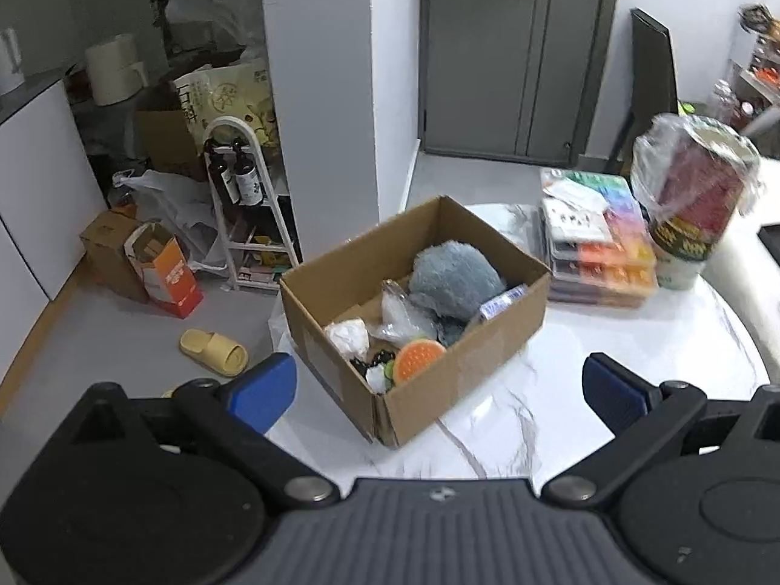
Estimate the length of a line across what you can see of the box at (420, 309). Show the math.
Physical size: about 18.4 cm
Edges: (360, 235), (481, 384)
Apparent size = sqrt((481 - 360)^2 + (384 - 235)^2) = 192 px
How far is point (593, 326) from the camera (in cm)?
49.4
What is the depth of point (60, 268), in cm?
122.9
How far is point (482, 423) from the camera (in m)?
0.401
